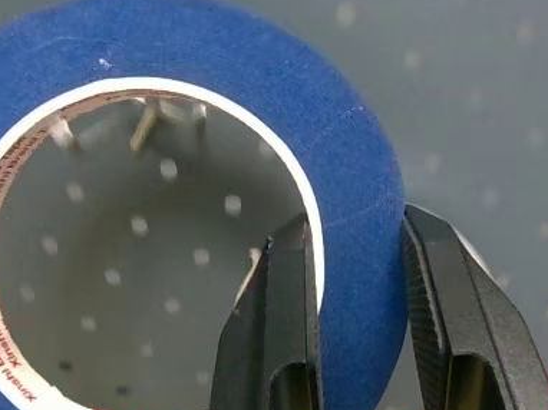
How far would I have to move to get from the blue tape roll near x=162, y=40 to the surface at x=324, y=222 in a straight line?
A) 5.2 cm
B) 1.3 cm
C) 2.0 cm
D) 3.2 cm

A)

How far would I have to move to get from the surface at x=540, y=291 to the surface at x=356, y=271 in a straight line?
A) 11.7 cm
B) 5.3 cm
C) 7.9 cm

A)

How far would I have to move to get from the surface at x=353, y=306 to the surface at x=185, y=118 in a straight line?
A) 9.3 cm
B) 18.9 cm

A)

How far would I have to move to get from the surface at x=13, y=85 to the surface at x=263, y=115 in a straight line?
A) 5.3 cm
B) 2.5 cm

A)

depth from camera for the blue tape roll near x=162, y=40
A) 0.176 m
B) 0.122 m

B)

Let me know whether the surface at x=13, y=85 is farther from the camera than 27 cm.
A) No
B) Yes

A)

